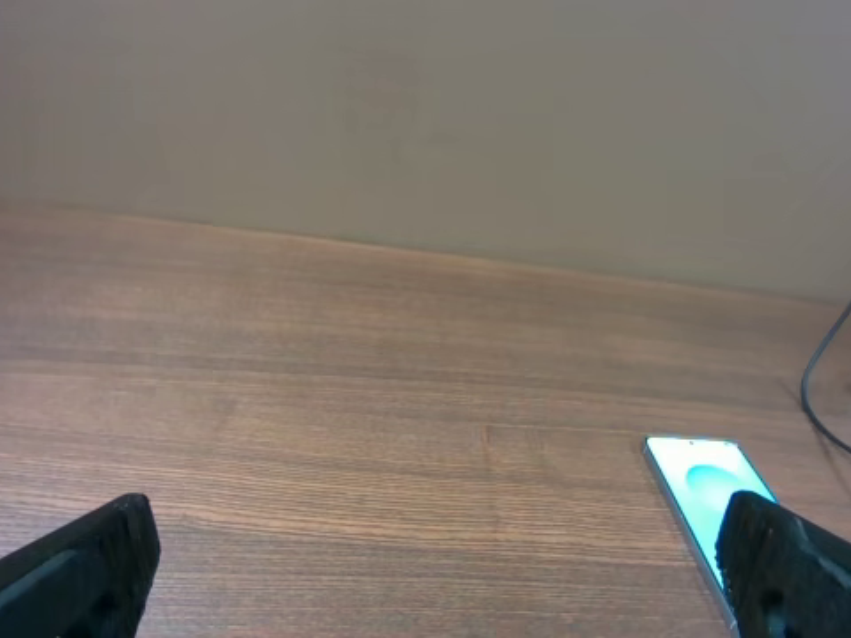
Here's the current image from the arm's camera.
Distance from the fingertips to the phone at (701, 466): 34 cm.
